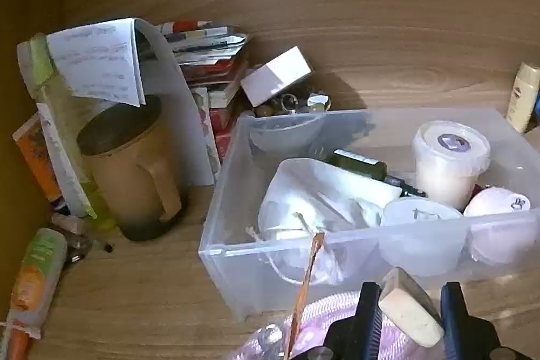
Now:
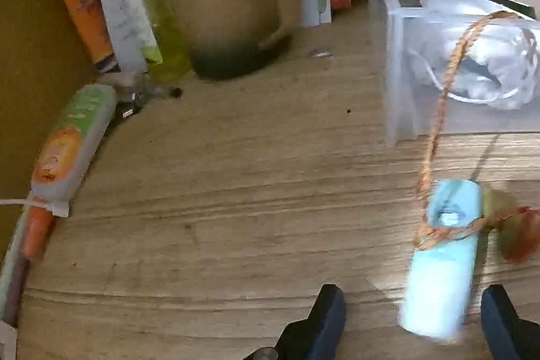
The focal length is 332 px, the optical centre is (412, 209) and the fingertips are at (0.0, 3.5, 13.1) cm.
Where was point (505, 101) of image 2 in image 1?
[322, 283]
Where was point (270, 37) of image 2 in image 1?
[166, 213]
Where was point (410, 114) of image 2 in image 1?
[249, 301]
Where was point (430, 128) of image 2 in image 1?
[269, 306]
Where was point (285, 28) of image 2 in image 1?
[172, 209]
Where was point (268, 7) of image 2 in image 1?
[156, 198]
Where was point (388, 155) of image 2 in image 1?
[239, 328]
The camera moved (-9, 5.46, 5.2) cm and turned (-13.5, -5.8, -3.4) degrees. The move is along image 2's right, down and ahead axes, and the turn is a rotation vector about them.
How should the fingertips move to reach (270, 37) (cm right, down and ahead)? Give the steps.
In image 1: (166, 213)
Lens distortion: too large to triangulate
Estimated depth ≈ 19.7 cm
Right of the camera ≈ -10.1 cm
Down from the camera ≈ -12.2 cm
From the fingertips = (right, down, depth) − fingertips = (-10.1, -12.2, 19.7) − (0.0, 3.5, 13.1) = (-10.1, -15.7, 6.6) cm
Would the fingertips close on that exact spot? no
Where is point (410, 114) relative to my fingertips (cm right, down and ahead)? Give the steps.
In image 1: (249, 301)
Lens distortion: too large to triangulate
Estimated depth ≈ 16.2 cm
Right of the camera ≈ -0.1 cm
Down from the camera ≈ -4.8 cm
From the fingertips = (right, down, depth) − fingertips = (-0.1, -4.8, 16.2) − (0.0, 3.5, 13.1) = (-0.1, -8.3, 3.1) cm
Would the fingertips close on that exact spot? no
